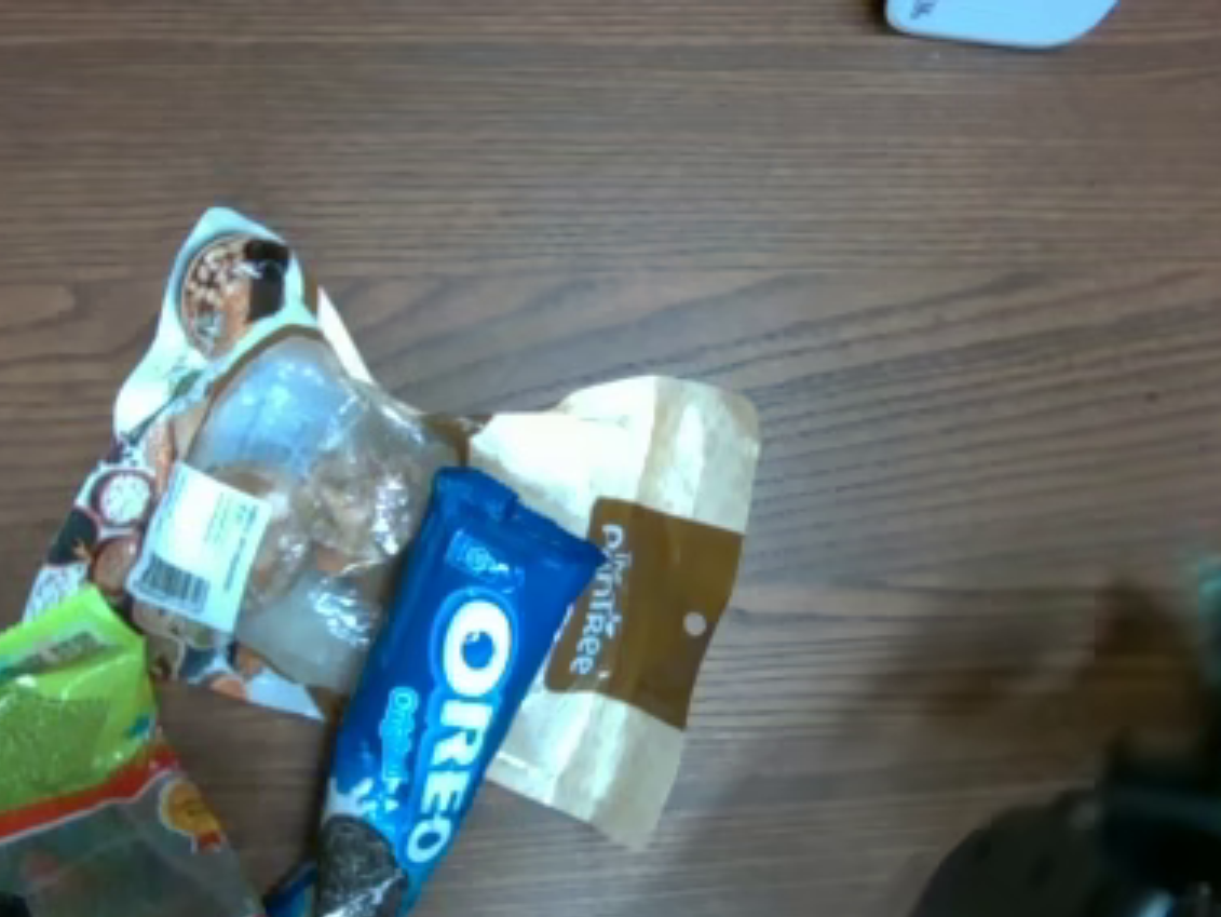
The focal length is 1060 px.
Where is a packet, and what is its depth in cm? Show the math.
Pixel: (500, 568)
Edge pixels: (342, 725), (474, 793)
Apparent span = sqrt((474 - 342)^2 + (793 - 725)^2) = 148 px
Physical span ≈ 4.7 cm
Depth = focal length * physical span / apparent span = 1060 * 4.7 / 148 = 33.7 cm
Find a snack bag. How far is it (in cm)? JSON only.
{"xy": [4, 789], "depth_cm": 30.9}
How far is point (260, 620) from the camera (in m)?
0.342
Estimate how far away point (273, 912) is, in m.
0.348
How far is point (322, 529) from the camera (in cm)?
33.2
